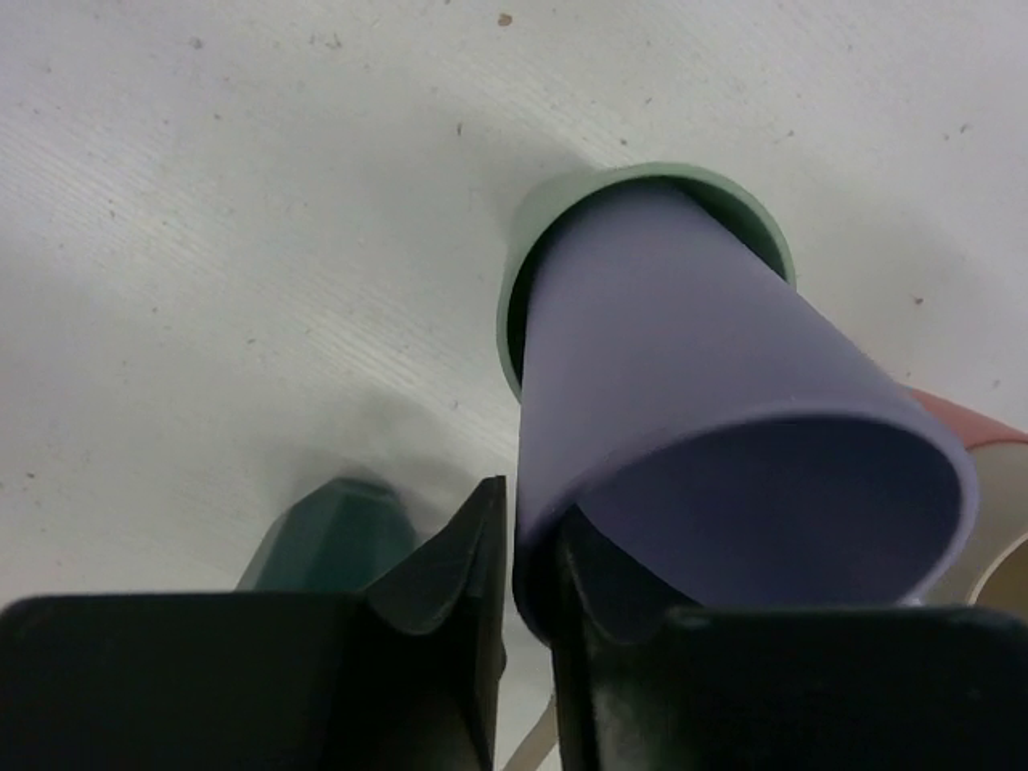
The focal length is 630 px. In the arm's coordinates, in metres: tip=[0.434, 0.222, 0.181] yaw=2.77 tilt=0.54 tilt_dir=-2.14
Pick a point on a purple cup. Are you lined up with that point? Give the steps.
Purple cup: at (723, 402)
Where the gripper would land: (520, 471)
Error right in the picture ≈ 0.029 m
Error up in the picture ≈ 0.032 m
Picture right, in the arm's axes = (cos(yaw), sin(yaw)) = (cos(2.77), sin(2.77)) = (-0.932, 0.363)
Picture up, in the arm's axes = (-sin(yaw), cos(yaw)) = (-0.363, -0.932)
Move = error right × picture right + error up × picture up = 0.029 × (-0.932, 0.363) + 0.032 × (-0.363, -0.932) = (-0.039, -0.019) m
Target = tip + move = (0.434, 0.222) + (-0.039, -0.019) = (0.395, 0.203) m
Distance to move = √((-0.039)² + (-0.019)²) = 0.043 m
Lined up (within 0.02 m)? 0.043 ≥ 0.02, so no
